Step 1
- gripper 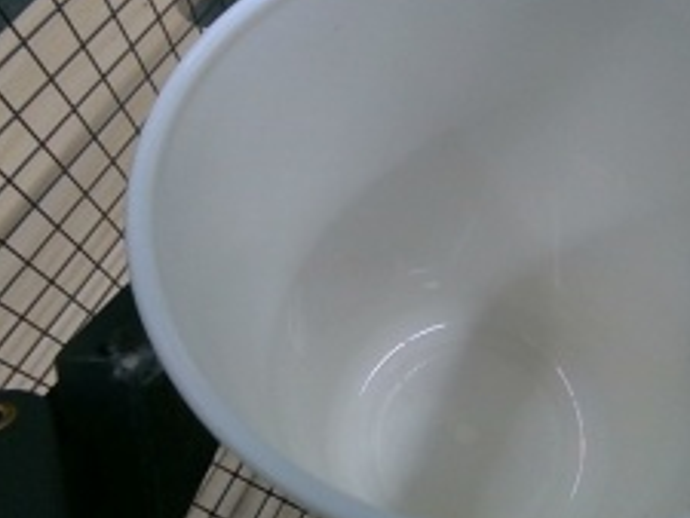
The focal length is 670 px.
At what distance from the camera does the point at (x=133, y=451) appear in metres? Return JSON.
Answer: {"answer_m": 0.073}
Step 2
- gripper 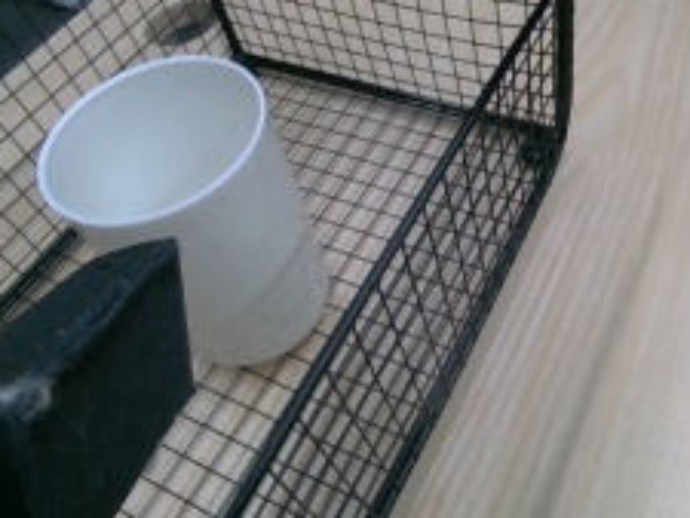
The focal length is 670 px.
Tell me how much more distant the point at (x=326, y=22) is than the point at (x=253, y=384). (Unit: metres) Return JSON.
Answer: {"answer_m": 0.139}
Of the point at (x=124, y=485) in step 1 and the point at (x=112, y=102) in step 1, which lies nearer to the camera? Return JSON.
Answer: {"answer": "point at (x=124, y=485) in step 1"}
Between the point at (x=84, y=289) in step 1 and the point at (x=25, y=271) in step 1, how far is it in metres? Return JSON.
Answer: {"answer_m": 0.027}
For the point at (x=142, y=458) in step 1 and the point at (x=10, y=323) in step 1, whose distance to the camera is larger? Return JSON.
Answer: {"answer": "point at (x=10, y=323) in step 1"}
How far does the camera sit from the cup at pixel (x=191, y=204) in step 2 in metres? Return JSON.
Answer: {"answer_m": 0.189}
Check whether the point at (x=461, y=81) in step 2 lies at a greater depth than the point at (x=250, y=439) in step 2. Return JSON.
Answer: {"answer": true}
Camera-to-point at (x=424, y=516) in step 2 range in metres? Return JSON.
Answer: {"answer_m": 0.234}
